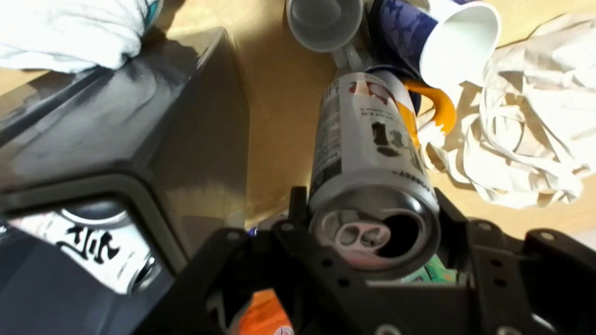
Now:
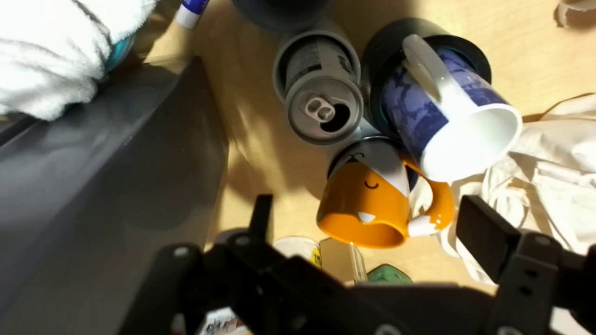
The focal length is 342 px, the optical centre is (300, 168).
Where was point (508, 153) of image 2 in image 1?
[498, 73]
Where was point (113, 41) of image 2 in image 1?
[149, 2]
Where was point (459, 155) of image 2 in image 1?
[452, 60]
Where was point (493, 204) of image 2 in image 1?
[492, 124]
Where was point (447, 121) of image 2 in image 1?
[436, 22]
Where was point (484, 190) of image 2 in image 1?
[482, 111]
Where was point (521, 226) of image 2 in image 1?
[520, 142]
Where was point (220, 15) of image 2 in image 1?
out of view
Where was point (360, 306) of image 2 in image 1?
on the gripper
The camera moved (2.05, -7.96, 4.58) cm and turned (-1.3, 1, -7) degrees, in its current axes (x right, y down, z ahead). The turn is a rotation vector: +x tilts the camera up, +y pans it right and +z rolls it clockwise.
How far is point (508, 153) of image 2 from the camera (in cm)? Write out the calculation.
Same point in image 1: (498, 73)
Lens distortion: small
Without the rotation = (498, 73) rotated by (1.3, -1, 7) degrees = (502, 90)
Shift in y = 90 − 153 = -63 px
Pixels from centre = 90 − 168 = -78 px
Depth = (focal length × move down − pixels from centre × move ahead) ÷ shift = (342 × (-7.96) − (-78) × 4.58) ÷ (-63) = (-2722.32 − (-357.24)) ÷ (-63) = -2365.08 ÷ (-63) = 37.5 cm
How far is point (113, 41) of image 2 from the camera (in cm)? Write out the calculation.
Same point in image 1: (149, 2)
Lens distortion: small
Without the rotation = (149, 2) rotated by (1.3, -1, 7) degrees = (162, -27)
Shift in y = -27 − 41 = -68 px
Pixels from centre = -27 − 168 = -195 px
Depth = (focal length × move down − pixels from centre × move ahead) ÷ shift = (342 × (-7.96) − (-195) × 4.58) ÷ (-68) = (-2722.32 − (-893.1)) ÷ (-68) = -1829.22 ÷ (-68) = 26.9 cm
